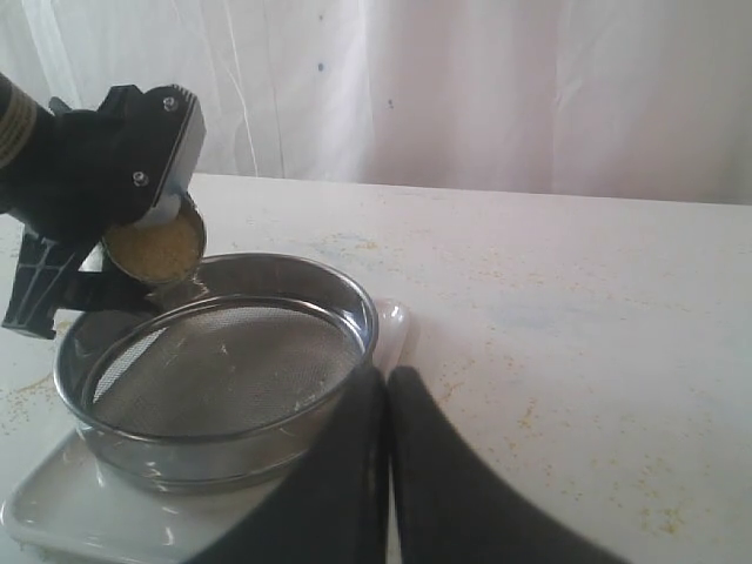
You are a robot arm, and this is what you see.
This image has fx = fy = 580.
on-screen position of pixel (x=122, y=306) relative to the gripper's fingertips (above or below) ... above
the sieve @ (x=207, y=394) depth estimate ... 405 millimeters
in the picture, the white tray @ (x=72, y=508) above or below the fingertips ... below
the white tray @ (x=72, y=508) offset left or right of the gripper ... left: 170 millimeters
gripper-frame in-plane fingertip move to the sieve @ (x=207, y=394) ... left: 115 millimeters, down: 156 millimeters
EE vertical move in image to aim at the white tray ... down
